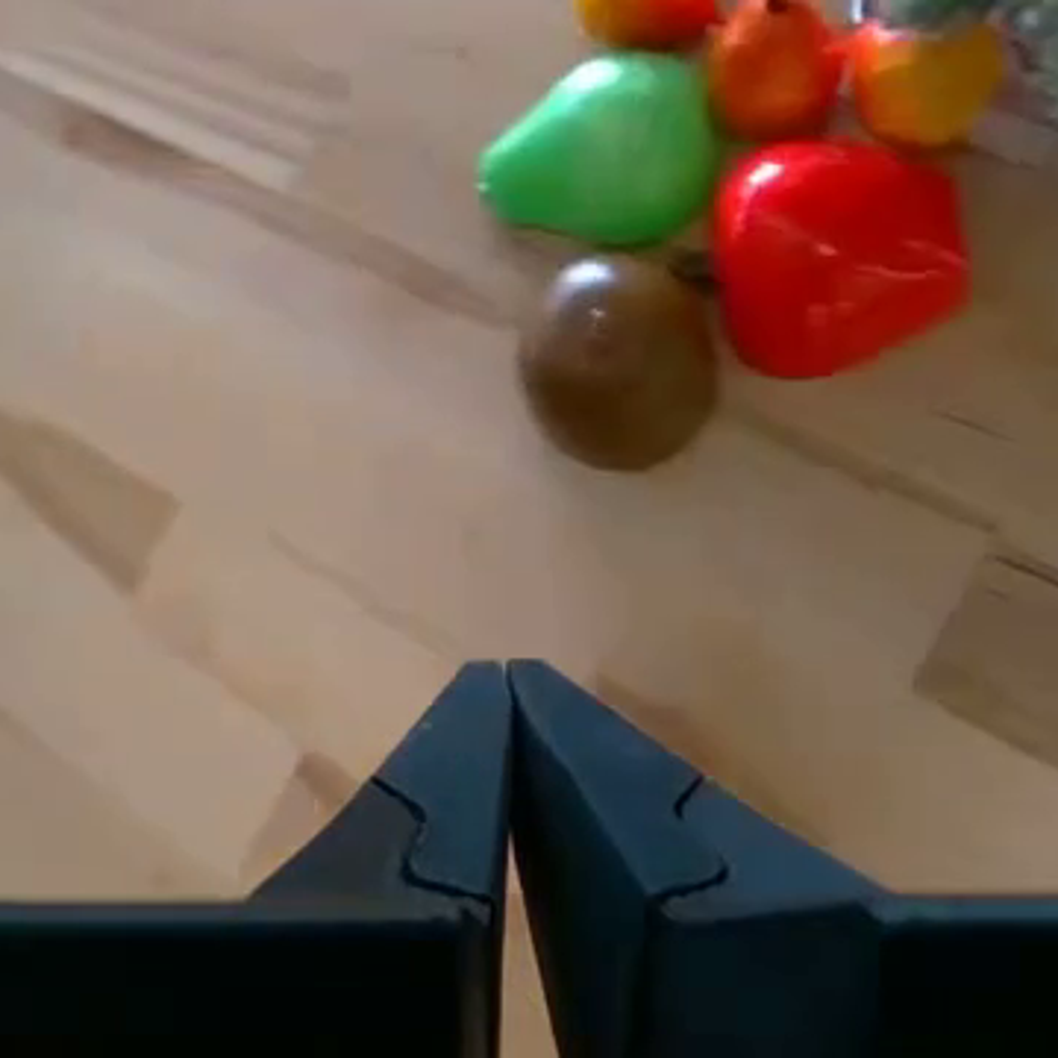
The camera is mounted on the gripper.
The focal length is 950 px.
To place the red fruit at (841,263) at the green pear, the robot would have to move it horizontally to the left in the image.
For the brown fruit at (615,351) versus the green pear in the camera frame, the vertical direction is down.
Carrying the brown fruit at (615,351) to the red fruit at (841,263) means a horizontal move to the right in the frame.
